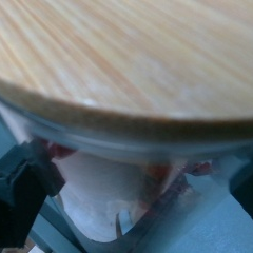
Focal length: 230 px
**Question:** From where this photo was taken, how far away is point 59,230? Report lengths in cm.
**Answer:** That's 13.9 cm.

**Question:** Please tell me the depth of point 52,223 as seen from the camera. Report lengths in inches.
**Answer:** 5.6 in from the camera.

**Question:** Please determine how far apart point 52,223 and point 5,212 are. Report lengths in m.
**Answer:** Best guess: 0.085 m.

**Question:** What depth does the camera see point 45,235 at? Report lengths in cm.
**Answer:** Roughly 13.5 cm.

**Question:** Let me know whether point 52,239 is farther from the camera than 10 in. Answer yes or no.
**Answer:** no

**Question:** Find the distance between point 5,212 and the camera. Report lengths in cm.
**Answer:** Somewhere near 6.6 cm.

